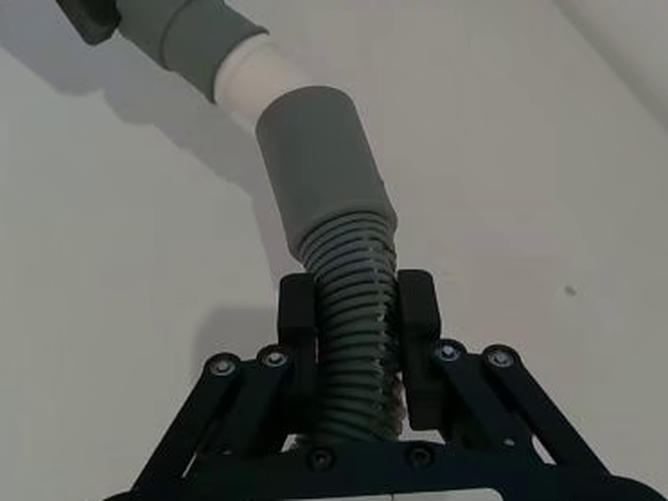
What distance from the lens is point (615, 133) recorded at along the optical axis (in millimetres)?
359

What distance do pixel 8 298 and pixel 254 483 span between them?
0.486 feet

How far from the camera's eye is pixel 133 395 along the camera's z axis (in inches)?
8.68

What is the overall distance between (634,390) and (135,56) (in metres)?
0.25

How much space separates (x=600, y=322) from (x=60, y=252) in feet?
0.68

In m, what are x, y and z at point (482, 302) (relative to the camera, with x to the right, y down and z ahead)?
(0.058, 0.020, 0.276)

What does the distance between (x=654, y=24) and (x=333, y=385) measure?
0.37 metres

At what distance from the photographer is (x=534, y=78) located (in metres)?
0.37

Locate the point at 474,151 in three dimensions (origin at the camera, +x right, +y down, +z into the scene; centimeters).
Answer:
(6.5, -4.6, 32.3)

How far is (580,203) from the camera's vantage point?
322 mm

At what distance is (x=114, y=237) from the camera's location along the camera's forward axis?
250 mm

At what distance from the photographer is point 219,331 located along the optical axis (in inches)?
9.46

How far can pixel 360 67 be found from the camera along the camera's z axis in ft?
1.10

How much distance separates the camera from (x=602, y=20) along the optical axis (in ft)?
1.41

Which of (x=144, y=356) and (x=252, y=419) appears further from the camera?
(x=144, y=356)

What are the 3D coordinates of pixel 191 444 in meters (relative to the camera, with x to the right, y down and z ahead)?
(-0.026, 0.035, 0.130)

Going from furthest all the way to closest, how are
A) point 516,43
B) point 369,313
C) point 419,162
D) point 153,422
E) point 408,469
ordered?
point 516,43, point 419,162, point 153,422, point 369,313, point 408,469

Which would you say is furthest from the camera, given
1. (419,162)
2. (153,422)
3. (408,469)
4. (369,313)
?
(419,162)

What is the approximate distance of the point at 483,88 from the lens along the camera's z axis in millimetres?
351

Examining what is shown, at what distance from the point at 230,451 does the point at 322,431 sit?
2.5cm

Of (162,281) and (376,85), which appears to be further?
(376,85)

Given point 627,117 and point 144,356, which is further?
point 627,117

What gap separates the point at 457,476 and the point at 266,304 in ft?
0.47
